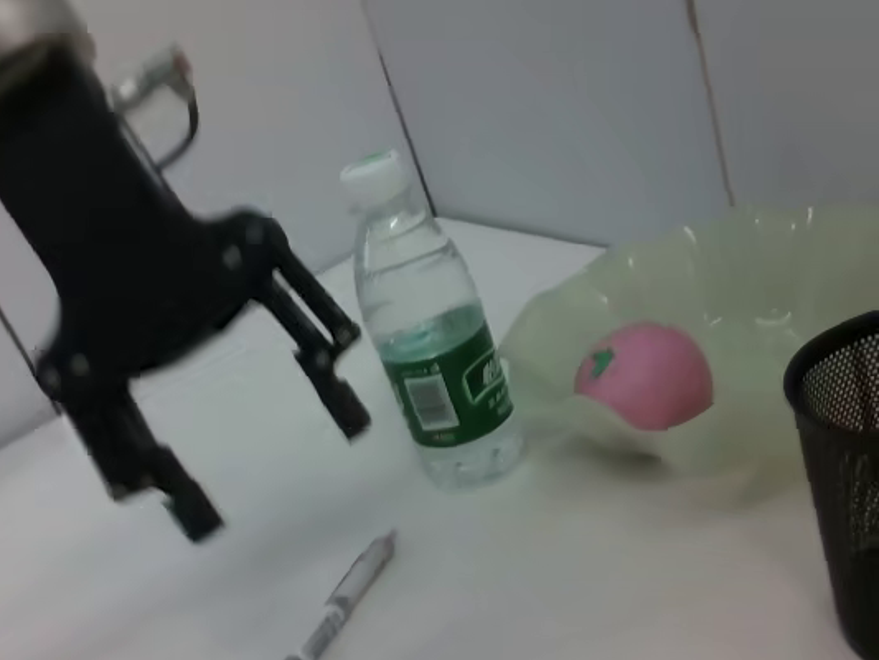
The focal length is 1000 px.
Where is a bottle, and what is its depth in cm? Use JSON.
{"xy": [419, 301], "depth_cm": 49.1}
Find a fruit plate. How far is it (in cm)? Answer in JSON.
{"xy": [756, 281], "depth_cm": 56.3}
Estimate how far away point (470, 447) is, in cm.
52.0
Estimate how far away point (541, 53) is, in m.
0.704
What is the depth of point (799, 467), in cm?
45.3
